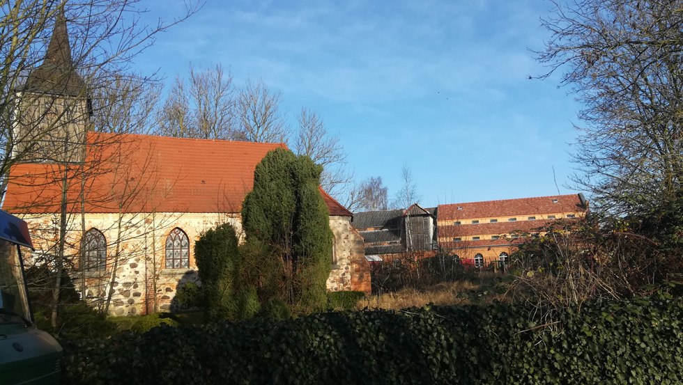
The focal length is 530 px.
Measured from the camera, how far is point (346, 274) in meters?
21.4

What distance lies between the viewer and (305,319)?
597cm

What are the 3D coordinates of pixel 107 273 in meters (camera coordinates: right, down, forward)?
(-7.15, 2.49, 16.17)

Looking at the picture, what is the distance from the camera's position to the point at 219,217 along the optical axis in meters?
19.2

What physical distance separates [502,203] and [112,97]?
44.6 m

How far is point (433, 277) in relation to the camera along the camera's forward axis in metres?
21.2

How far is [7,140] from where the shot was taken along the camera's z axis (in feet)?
23.2

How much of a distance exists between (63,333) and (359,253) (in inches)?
600

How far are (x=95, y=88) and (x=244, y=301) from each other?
595 cm

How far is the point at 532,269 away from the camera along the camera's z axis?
8156 millimetres

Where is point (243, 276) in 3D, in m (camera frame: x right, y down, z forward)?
(-2.34, 2.02, 12.63)

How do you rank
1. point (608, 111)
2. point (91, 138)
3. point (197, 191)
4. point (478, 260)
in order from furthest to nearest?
point (478, 260), point (197, 191), point (608, 111), point (91, 138)

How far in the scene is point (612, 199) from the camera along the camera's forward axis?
10266 mm

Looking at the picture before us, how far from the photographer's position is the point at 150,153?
67.3 feet

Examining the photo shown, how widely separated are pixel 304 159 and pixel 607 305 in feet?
32.6

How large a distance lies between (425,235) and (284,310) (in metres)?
22.8

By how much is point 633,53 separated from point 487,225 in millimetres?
38889

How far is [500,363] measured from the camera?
5.93 metres

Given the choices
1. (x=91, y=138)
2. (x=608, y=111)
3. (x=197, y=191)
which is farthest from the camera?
(x=197, y=191)

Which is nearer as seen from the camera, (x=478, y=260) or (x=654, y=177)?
(x=654, y=177)

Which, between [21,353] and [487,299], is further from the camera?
[487,299]

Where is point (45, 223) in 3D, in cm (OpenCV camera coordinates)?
(-498, 52, 890)
